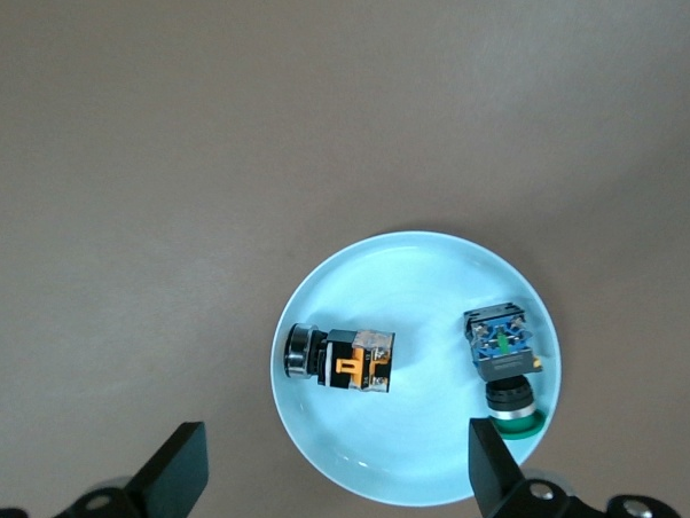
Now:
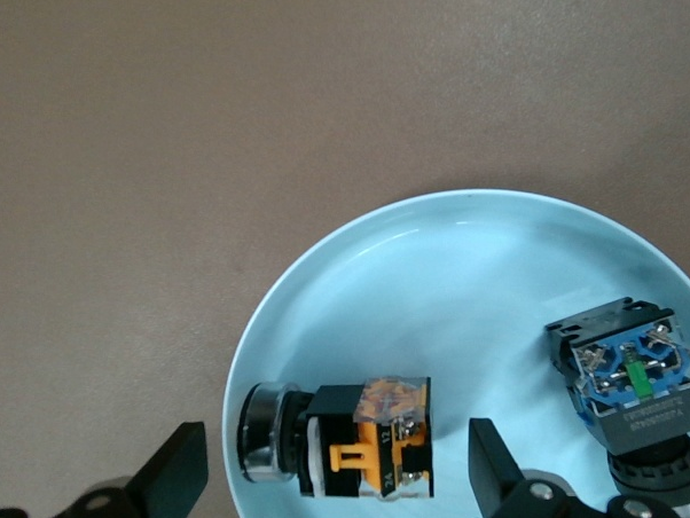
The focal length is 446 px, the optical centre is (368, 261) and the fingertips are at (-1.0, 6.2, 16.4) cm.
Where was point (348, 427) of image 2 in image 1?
[348, 350]
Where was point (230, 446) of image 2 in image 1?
[278, 357]
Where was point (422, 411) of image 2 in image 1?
[388, 347]
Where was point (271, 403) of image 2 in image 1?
[304, 335]
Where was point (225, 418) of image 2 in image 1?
[275, 341]
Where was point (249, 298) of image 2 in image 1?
[294, 273]
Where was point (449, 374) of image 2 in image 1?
[406, 332]
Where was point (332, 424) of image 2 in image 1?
[340, 347]
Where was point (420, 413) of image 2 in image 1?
[387, 347]
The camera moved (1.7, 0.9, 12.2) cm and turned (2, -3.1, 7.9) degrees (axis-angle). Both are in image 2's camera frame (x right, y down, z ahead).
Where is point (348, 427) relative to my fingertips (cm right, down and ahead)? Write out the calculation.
In image 1: (348, 350)
Lens distortion: small
Without the rotation = (348, 350) rotated by (-2, 3.1, -7.9) degrees = (386, 367)
Shift in y = 367 - 427 = -60 px
Pixels from centre = 367 - 261 = 106 px
Depth = (focal length * move down - pixels from centre * move ahead) / shift = (446 * 0.9 - 106 * 12.2) / (-60) = (401.4 - 1293.2) / (-60) = -891.8 / (-60) = 14.9 cm
Right of the camera = (x - centre x) * depth / focal length = (348 - 368) * 14.9 / 446 = -0.7 cm
Down from the camera = (y - centre y) * depth / focal length = (427 - 261) * 14.9 / 446 = 5.5 cm
Offset = (right, down, depth) - fingertips = (-0.7, 5.5, 14.9) - (-1.0, 6.2, 16.4) = (0.3, -0.7, -1.5) cm
If I closed now, would that point be between the fingertips? yes
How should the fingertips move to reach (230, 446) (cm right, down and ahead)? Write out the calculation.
In image 1: (278, 357)
Lens distortion: small
Without the rotation = (278, 357) rotated by (-2, 3.1, -7.9) degrees = (317, 382)
Shift in x = 317 - 230 = 87 px
Pixels from centre = 317 - 368 = -51 px
Depth = (focal length * move right - pixels from centre * move ahead) / shift = (446 * 1.7 - (-51) * 12.2) / 87 = (758.2 - (-622.2)) / 87 = 1380.4 / 87 = 15.9 cm
Right of the camera = (x - centre x) * depth / focal length = (230 - 368) * 15.9 / 446 = -4.9 cm
Down from the camera = (y - centre y) * depth / focal length = (446 - 261) * 15.9 / 446 = 6.6 cm
Offset = (right, down, depth) - fingertips = (-4.9, 6.6, 15.9) - (-1.0, 6.2, 16.4) = (-3.9, 0.4, -0.5) cm
If I closed now, would that point be between the fingertips? maybe
